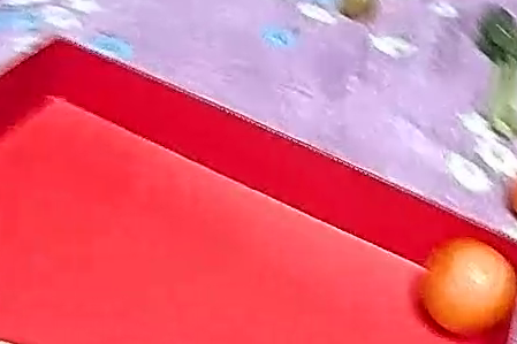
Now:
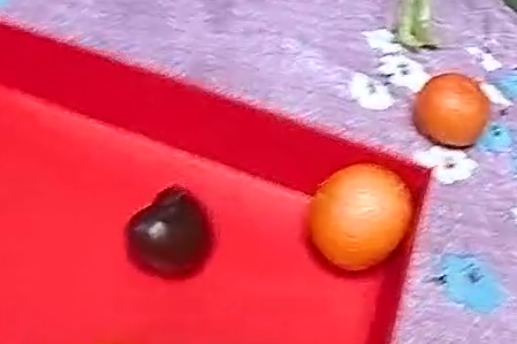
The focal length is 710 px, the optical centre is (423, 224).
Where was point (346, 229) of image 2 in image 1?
[459, 297]
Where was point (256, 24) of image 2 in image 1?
[365, 100]
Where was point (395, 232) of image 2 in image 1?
[502, 304]
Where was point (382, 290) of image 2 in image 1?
out of view
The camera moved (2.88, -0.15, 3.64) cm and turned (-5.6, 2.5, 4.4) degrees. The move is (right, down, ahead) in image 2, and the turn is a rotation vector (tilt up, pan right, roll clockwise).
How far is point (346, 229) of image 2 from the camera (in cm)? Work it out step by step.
In image 1: (459, 297)
Lens distortion: small
With the camera's turn undone = (459, 297) rotated by (5.6, -2.5, -4.4) degrees = (431, 226)
Disparity in x = 431 − 346 = 85 px
Pixels from centre = 431 − 423 = 8 px
Depth = (focal length × move right − pixels from centre × move ahead) ÷ disparity = (710 × 2.88 − 8 × 3.64) ÷ 85 = (2044.8 − 29.12) ÷ 85 = 2015.68 ÷ 85 = 23.7 cm
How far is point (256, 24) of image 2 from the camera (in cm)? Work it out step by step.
In image 1: (365, 100)
Lens distortion: too large to triangulate
Depth by eye ≈ 33.8 cm
